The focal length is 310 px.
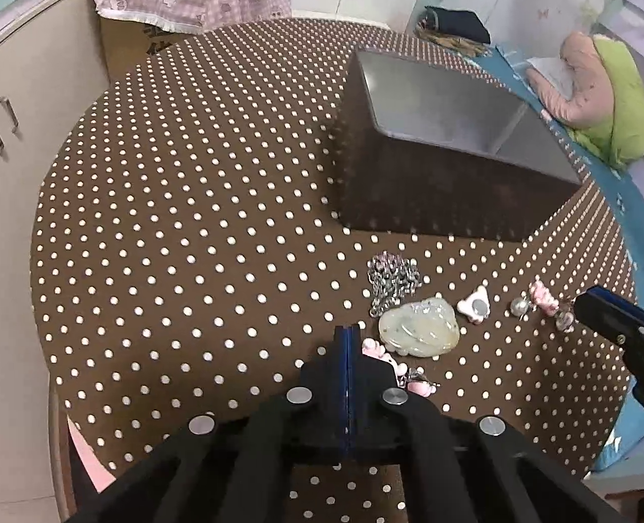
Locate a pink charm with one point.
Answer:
[378,353]

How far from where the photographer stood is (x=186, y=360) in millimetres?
129

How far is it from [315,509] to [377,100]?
24.4 cm

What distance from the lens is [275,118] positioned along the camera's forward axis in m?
0.215

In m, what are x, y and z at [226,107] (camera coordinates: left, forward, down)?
(0.077, 0.215, -0.119)

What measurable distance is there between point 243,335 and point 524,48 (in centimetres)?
211.0

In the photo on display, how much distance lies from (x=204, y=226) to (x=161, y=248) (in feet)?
0.090

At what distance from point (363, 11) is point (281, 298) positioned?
1.698m

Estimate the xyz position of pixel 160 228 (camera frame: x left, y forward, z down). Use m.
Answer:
(0.091, 0.158, -0.018)

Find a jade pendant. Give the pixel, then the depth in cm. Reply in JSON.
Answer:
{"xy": [419, 333], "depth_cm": 14.3}

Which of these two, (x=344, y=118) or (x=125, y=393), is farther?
(x=344, y=118)

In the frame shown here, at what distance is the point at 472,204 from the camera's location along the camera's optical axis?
6.15 inches

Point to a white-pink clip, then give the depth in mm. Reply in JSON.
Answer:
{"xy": [475, 305], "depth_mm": 158}

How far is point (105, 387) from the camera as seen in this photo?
11.3 cm

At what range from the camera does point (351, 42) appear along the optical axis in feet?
1.034

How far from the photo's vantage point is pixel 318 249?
6.59 inches

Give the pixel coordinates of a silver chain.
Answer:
[392,279]

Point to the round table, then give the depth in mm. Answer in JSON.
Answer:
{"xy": [186, 231], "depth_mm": 159}

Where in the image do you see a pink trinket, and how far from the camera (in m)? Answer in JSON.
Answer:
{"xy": [544, 298], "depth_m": 0.169}

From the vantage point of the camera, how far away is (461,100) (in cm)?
19.2

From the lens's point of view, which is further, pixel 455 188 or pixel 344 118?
pixel 344 118

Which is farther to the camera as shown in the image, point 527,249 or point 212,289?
point 527,249

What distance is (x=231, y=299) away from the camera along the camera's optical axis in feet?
0.479
